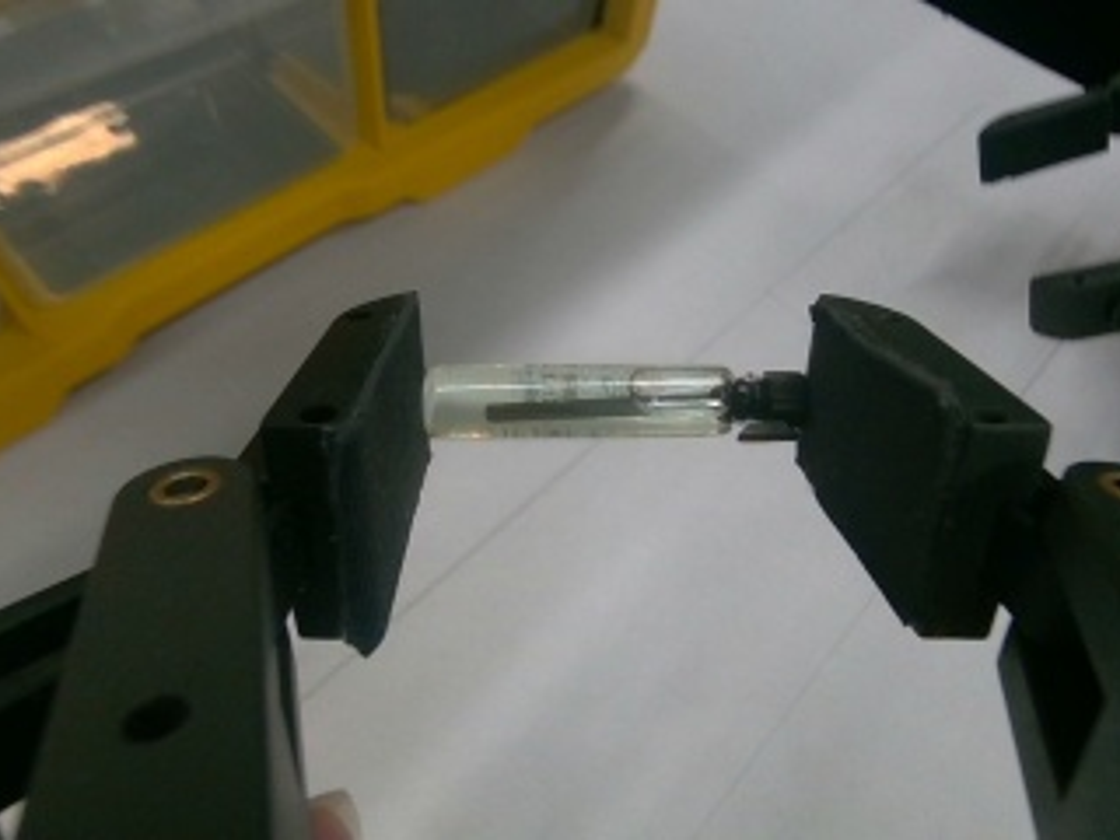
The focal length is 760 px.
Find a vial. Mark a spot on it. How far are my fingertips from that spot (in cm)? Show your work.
Where the fingertips would meet: pixel (600, 387), depth ≈ 10.8 cm
Vial: pixel (488, 400), depth ≈ 9.4 cm
Ahead = object depth − fingertip depth = 9.4 − 10.8 = -1.4 cm
Right of the fingertips ≈ -1.4 cm
Down from the fingertips ≈ 0.2 cm
Distance = √(ahead² + right² + down²) = √((-1.4)² + (-1.4)² + 0.2²) = 2.0 cm
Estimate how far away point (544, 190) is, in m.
0.299
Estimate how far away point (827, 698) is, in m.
0.209
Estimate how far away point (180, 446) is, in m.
0.223
